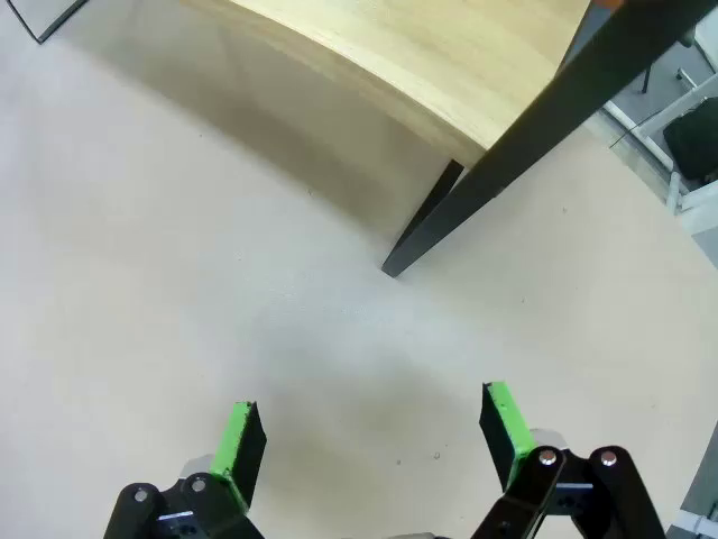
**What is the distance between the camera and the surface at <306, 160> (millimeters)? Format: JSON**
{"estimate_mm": 270}

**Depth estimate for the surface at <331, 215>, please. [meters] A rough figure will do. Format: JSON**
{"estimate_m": 0.27}

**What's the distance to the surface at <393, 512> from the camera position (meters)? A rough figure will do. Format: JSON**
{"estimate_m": 0.24}

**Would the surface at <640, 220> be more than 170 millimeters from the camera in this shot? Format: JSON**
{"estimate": true}

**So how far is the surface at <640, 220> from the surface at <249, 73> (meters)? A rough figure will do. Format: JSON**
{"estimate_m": 0.35}

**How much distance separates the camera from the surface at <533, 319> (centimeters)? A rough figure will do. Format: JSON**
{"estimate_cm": 27}

